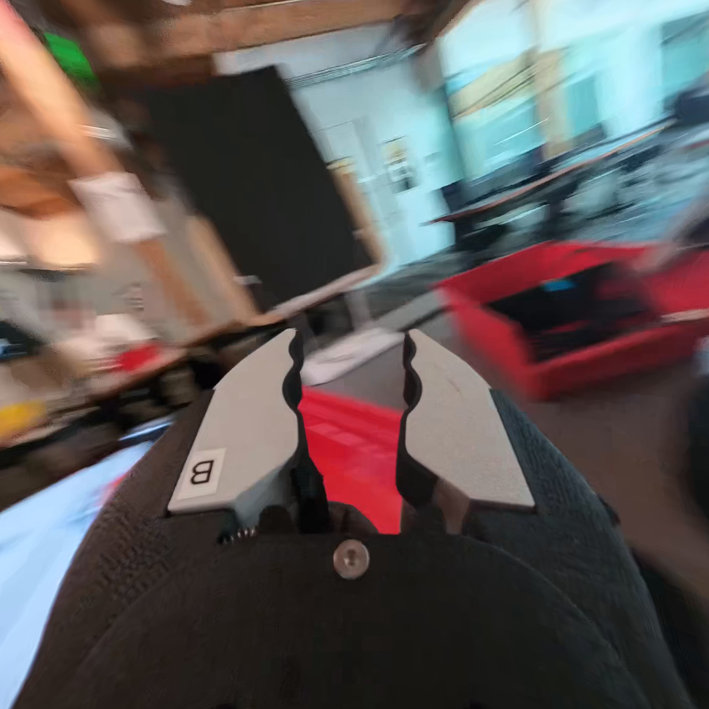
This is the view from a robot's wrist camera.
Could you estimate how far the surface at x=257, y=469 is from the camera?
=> 0.072 meters.
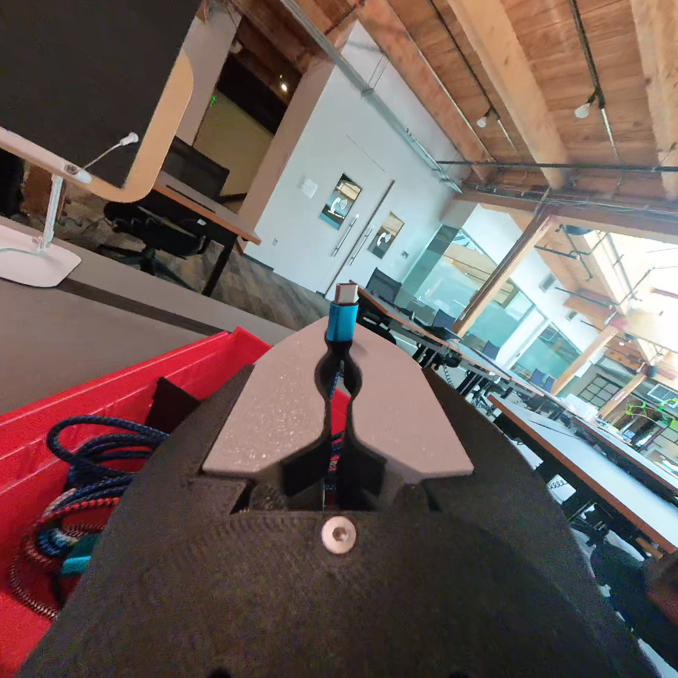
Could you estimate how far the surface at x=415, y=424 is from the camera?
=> 0.076 meters.
